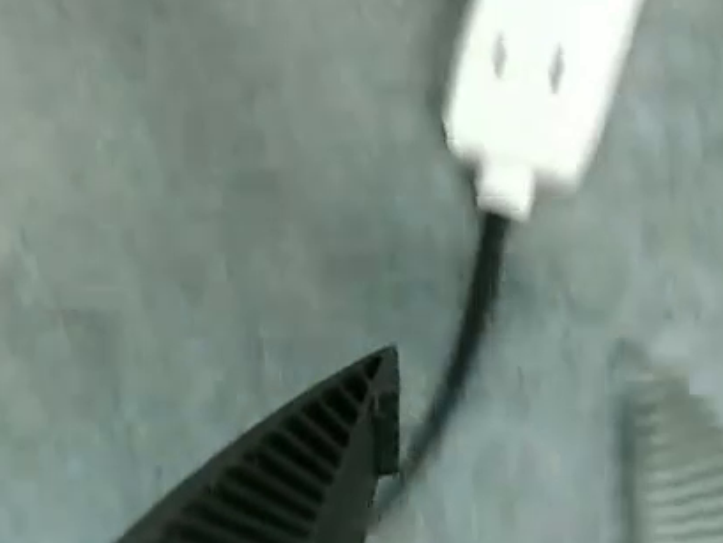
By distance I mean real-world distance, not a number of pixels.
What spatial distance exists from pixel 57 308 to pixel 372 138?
0.278 feet

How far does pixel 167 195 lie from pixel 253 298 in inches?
1.32

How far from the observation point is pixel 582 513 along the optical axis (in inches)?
5.81

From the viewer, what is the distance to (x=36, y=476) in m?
0.190

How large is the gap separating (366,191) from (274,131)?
27 millimetres

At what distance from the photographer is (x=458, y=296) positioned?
0.162 m

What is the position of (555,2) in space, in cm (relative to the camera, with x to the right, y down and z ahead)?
(3.7, -5.2, 15.0)

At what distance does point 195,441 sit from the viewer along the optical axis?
0.178 metres

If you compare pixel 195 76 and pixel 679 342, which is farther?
pixel 195 76

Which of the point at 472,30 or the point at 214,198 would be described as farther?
the point at 214,198

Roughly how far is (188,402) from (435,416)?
56 mm

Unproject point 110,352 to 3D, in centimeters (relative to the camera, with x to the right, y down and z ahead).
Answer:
(-5.7, 1.8, 18.8)

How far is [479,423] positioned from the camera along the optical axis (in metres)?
0.157

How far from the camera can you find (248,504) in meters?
0.096

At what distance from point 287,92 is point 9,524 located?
0.116 meters

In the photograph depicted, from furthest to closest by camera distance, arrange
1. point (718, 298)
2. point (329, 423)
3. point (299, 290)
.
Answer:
1. point (299, 290)
2. point (718, 298)
3. point (329, 423)

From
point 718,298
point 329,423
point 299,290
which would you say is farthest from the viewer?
point 299,290

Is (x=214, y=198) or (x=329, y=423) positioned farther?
(x=214, y=198)

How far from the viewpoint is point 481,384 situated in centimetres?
15.8

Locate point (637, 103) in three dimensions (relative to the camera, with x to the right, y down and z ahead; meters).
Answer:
(0.055, -0.034, 0.155)

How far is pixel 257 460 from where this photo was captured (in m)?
0.103

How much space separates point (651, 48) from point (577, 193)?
1.30 inches

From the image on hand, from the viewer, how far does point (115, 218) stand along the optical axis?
0.193 metres
